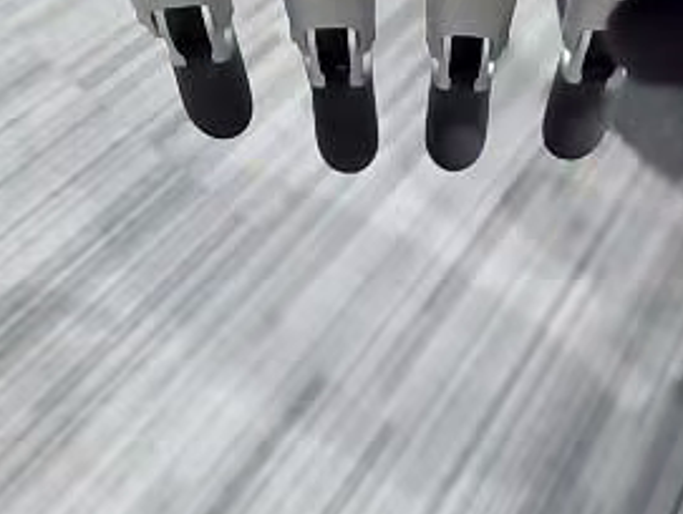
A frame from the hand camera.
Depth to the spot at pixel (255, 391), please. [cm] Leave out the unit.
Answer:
60.0
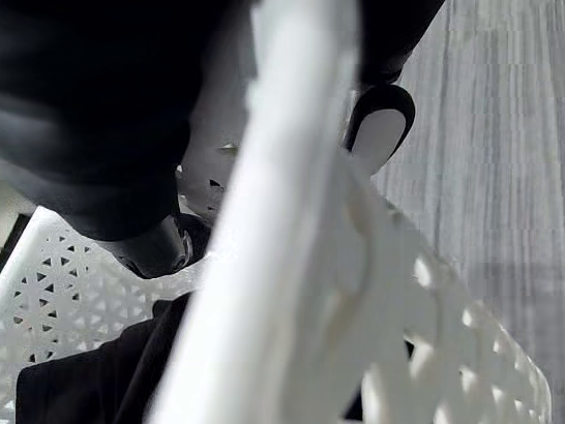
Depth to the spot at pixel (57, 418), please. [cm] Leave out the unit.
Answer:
13.1
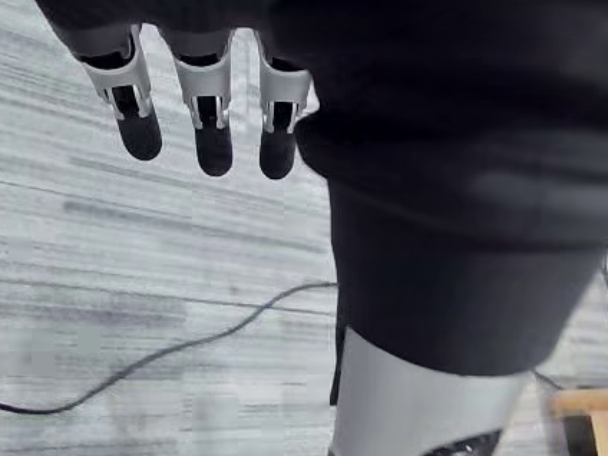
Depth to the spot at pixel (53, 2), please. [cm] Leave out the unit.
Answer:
8.0
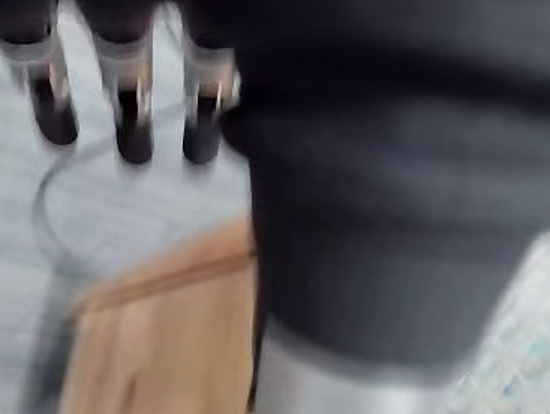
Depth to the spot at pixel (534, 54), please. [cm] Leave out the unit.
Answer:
5.3
